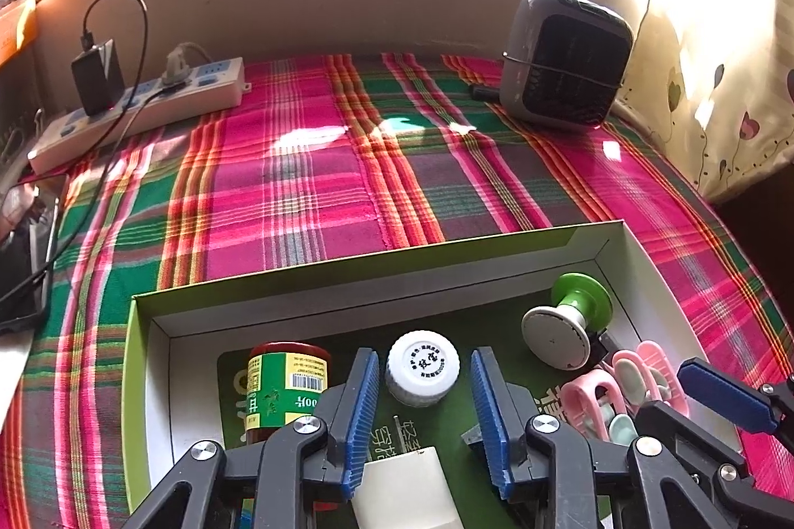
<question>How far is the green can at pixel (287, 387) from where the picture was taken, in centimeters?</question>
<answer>10.0 centimeters</answer>
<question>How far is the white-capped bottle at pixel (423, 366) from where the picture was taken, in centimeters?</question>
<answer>12.4 centimeters</answer>
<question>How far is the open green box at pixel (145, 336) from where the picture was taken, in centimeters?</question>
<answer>10.6 centimeters</answer>
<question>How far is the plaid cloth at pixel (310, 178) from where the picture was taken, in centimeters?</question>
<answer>20.6 centimeters</answer>
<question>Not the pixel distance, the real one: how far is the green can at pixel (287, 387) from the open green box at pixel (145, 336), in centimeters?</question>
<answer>6.9 centimeters</answer>
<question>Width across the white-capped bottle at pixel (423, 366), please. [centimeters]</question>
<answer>2.6 centimeters</answer>
